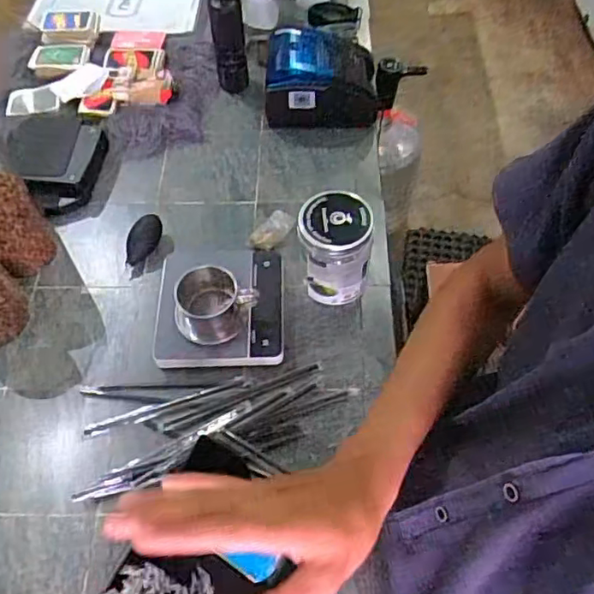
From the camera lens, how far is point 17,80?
1009 mm

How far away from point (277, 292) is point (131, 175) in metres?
0.33

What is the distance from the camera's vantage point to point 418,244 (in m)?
2.04

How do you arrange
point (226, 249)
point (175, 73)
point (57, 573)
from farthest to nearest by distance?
point (175, 73), point (226, 249), point (57, 573)

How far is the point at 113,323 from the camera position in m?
0.77

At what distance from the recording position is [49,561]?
619 millimetres

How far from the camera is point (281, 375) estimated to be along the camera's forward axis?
71.3cm

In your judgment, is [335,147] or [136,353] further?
[335,147]

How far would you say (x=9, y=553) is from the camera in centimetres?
62.6

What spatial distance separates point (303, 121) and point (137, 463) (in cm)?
59.0

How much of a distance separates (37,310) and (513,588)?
2.162 ft

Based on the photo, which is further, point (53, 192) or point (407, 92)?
point (407, 92)

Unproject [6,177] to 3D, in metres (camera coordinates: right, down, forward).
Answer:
(-0.378, -0.155, 0.750)

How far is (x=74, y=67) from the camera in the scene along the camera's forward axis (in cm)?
100.9

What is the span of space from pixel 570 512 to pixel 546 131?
2.53m

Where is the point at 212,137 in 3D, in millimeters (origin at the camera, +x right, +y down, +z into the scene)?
(-140, -265, 955)

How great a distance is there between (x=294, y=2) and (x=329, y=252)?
0.68m

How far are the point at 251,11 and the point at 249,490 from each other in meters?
0.94

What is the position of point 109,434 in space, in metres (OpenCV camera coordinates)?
(-0.223, 0.164, 0.686)

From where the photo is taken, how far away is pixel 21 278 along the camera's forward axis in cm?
79.1

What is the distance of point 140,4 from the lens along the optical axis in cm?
112.1

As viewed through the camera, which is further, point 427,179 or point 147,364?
point 427,179

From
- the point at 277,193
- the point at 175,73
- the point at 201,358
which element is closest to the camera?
the point at 201,358
